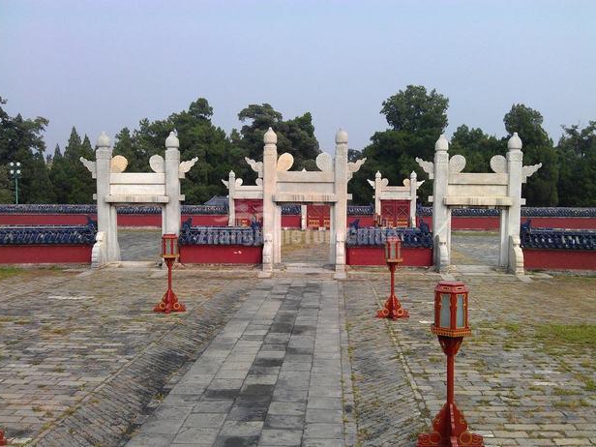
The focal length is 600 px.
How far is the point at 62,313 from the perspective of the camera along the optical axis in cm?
1032

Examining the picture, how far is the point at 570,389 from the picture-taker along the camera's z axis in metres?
6.39

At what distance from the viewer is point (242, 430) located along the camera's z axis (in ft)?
18.0

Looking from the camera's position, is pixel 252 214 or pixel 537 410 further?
pixel 252 214

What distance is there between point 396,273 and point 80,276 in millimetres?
7987

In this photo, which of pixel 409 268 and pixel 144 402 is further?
pixel 409 268

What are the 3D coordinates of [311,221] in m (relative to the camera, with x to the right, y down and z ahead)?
(0.68, -0.13, 30.81)

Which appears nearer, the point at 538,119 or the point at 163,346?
the point at 163,346

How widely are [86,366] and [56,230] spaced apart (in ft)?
35.6

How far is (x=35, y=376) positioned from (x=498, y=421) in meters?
5.05

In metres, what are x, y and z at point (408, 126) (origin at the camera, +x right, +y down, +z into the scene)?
(7.81, -6.85, 41.89)

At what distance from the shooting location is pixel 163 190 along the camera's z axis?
54.4ft

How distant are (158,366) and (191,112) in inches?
1554

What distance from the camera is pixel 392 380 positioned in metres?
6.78

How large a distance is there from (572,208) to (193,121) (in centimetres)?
2530

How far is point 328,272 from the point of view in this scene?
15565 mm

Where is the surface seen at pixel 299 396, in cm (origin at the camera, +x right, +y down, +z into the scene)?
(2, 185, 637)

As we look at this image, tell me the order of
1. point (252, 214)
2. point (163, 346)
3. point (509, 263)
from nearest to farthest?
point (163, 346), point (509, 263), point (252, 214)

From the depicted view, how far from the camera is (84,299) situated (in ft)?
38.5

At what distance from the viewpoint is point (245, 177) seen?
1689 inches

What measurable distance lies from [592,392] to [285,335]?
4308 mm

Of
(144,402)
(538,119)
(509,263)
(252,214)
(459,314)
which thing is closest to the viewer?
(459,314)

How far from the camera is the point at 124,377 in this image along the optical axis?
269 inches
